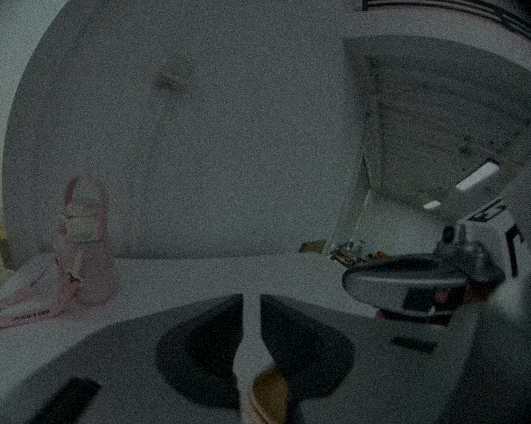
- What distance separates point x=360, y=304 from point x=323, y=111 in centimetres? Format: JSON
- {"answer_cm": 106.8}
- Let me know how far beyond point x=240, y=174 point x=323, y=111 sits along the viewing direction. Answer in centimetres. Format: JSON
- {"answer_cm": 31.3}
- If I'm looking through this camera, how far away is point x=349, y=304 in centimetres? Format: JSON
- {"answer_cm": 40.9}
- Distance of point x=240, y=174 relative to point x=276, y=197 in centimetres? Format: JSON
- {"answer_cm": 25.8}
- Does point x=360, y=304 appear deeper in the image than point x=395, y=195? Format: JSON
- {"answer": false}
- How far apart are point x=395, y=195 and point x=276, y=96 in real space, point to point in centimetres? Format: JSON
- {"answer_cm": 570.6}
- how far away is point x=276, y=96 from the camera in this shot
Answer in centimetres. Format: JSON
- {"answer_cm": 55.1}
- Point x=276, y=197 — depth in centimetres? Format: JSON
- {"answer_cm": 74.3}
